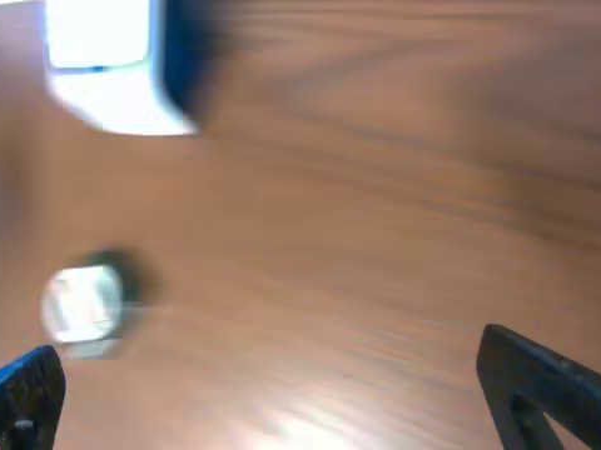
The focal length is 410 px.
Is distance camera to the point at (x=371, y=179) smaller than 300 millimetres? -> yes
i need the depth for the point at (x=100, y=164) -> 321 millimetres
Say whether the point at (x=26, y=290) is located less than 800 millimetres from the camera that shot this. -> yes
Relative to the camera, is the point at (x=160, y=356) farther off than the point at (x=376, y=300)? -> yes
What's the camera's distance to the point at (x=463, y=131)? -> 211 millimetres
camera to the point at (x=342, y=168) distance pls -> 234 millimetres
